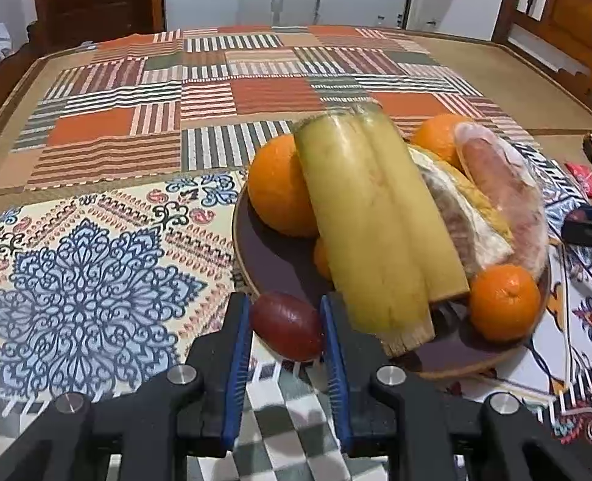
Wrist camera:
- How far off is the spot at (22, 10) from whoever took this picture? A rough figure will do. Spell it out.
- One hundred sixty-six centimetres.
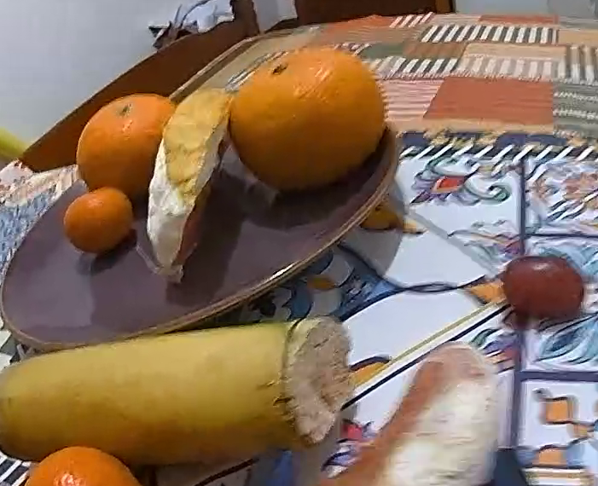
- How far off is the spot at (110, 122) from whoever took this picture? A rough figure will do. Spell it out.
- Twenty-six centimetres.
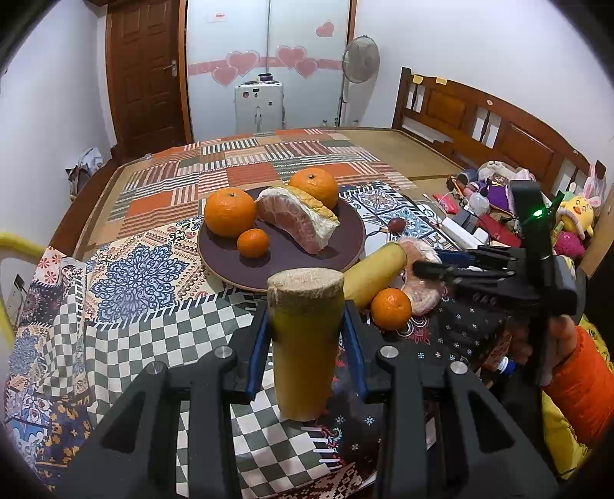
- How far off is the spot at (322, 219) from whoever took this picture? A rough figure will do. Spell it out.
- Twenty-four centimetres.
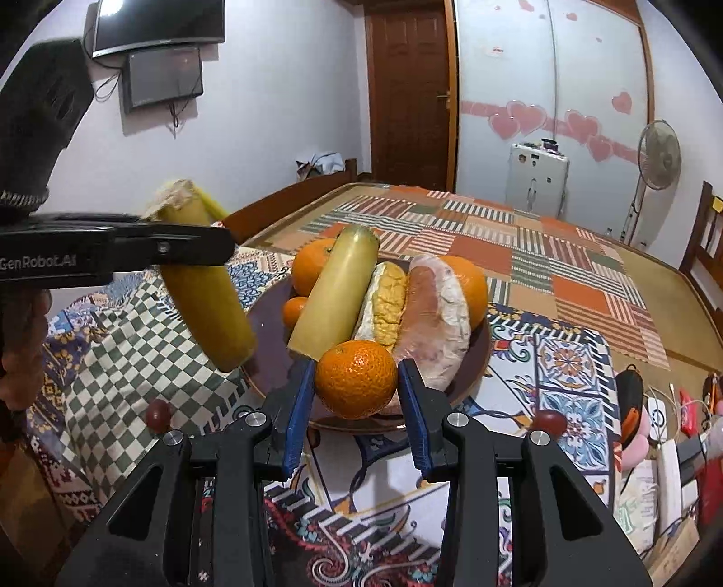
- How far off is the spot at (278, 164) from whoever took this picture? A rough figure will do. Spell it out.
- One hundred sixty-six centimetres.
